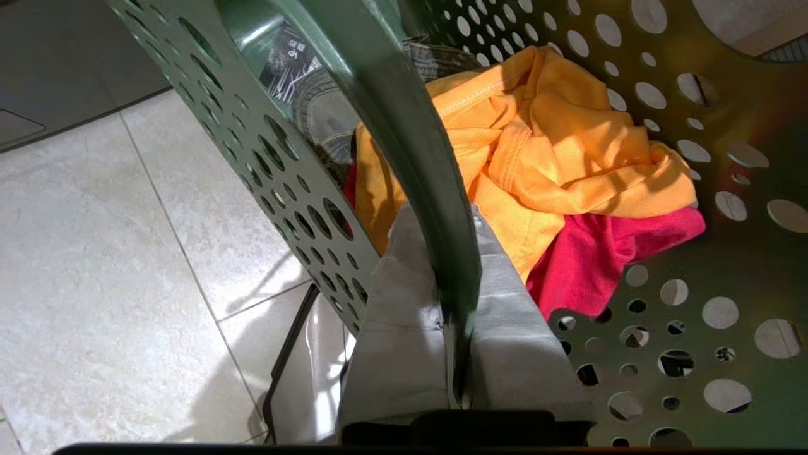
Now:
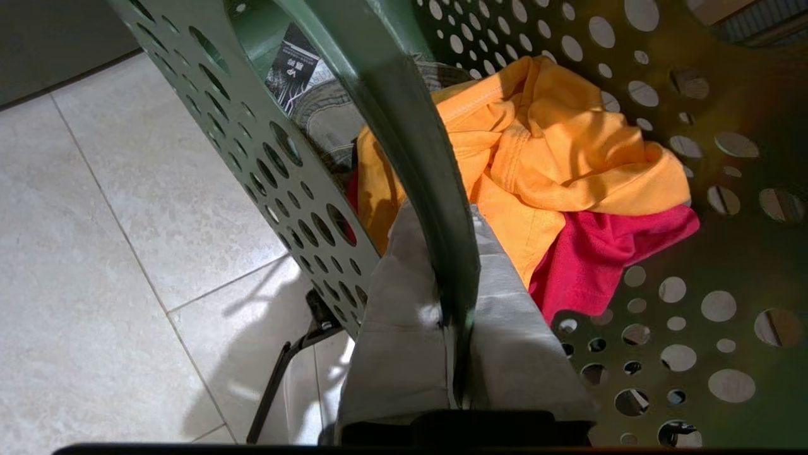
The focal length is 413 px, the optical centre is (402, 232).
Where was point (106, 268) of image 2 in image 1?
[162, 277]
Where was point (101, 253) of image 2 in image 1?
[159, 262]
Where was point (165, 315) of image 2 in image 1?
[214, 324]
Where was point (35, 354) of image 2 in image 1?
[96, 356]
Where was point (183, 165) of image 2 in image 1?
[237, 181]
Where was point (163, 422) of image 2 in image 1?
[209, 427]
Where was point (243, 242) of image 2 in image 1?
[291, 257]
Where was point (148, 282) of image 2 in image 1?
[200, 292]
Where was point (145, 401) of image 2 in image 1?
[192, 406]
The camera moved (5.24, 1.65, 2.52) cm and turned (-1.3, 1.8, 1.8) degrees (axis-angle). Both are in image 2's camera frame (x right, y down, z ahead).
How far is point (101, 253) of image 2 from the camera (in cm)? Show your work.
Same point in image 1: (159, 262)
Lens distortion: small
Without the rotation = (159, 262) rotated by (1.3, -1.8, -1.8) degrees = (143, 261)
Shift in x = 143 - 101 = 42 px
Pixels from centre = 143 - 402 = -259 px
Depth = (focal length × move right - pixels from centre × move ahead) / shift = (413 × 5.24 - (-259) × 2.52) / 42 = (2164.12 - (-652.68)) / 42 = 2816.8 / 42 = 67.1 cm
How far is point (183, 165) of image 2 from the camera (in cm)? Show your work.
Same point in image 1: (237, 181)
Lens distortion: small
Without the rotation = (237, 181) rotated by (1.3, -1.8, -1.8) degrees = (220, 176)
Shift in x = 220 - 183 = 37 px
Pixels from centre = 220 - 402 = -182 px
Depth = (focal length × move right - pixels from centre × move ahead) / shift = (413 × 5.24 - (-182) × 2.52) / 37 = (2164.12 - (-458.64)) / 37 = 2622.76 / 37 = 70.9 cm
